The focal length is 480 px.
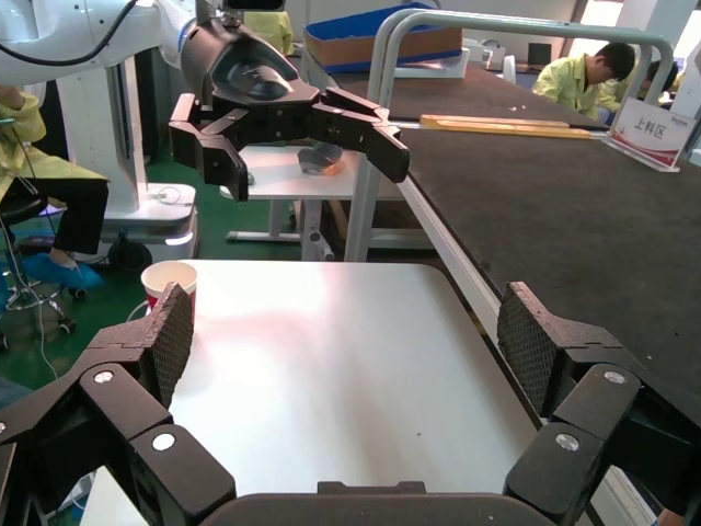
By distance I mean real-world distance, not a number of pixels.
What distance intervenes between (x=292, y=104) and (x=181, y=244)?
2.022m

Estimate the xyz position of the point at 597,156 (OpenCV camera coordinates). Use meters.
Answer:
(0.519, -0.225, 1.050)

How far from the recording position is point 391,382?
2.436ft

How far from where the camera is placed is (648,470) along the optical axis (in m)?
0.101

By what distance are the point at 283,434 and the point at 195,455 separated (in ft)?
1.957

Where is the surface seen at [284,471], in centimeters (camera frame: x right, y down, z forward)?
(-8.3, 26.2, 58.9)

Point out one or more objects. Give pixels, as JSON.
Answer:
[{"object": "paper cup", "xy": [170, 276]}]

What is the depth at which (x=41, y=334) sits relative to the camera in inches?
71.37

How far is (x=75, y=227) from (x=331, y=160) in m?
1.073

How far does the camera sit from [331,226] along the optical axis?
1589 millimetres

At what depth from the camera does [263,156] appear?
1.613 meters

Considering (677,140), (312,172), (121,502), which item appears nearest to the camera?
(121,502)

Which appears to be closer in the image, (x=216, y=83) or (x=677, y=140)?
(x=216, y=83)

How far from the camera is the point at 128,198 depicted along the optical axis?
2097 mm

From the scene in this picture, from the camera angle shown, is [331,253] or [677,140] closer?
[677,140]

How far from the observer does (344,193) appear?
56.17 inches

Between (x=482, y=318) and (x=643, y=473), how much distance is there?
0.510 m

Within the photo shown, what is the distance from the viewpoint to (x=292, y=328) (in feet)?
2.721
